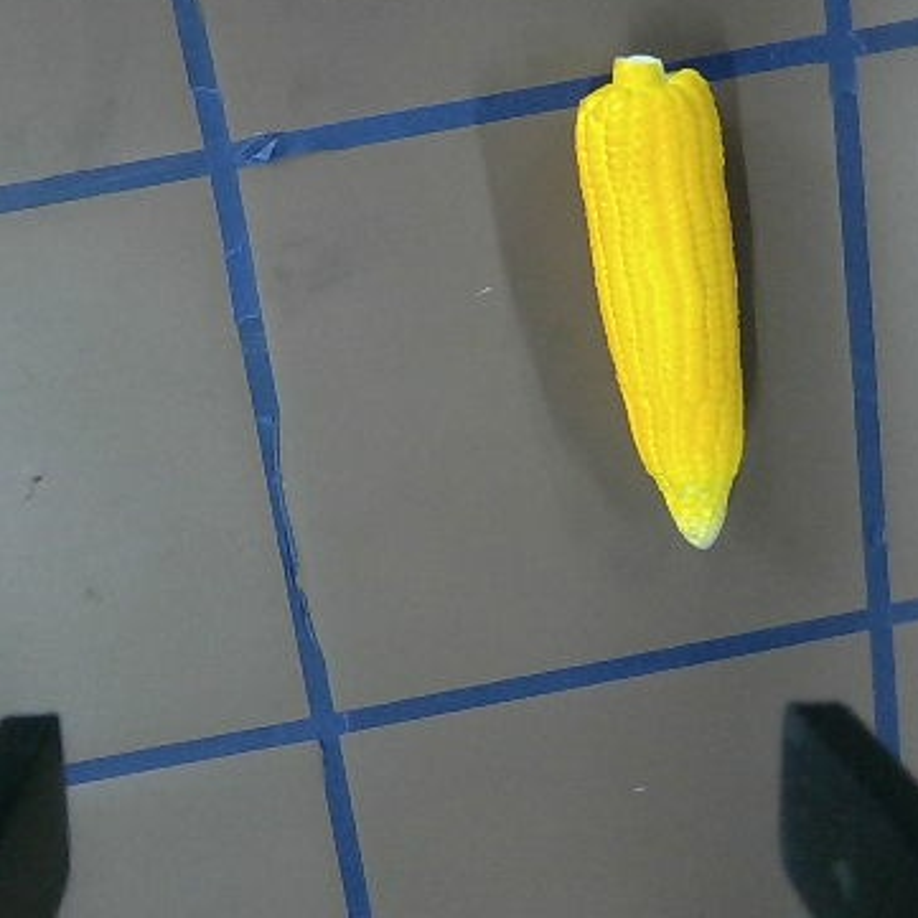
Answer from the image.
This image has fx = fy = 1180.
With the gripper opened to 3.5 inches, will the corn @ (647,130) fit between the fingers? Yep
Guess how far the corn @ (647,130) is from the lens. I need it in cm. I'd estimate 40.5 centimeters.
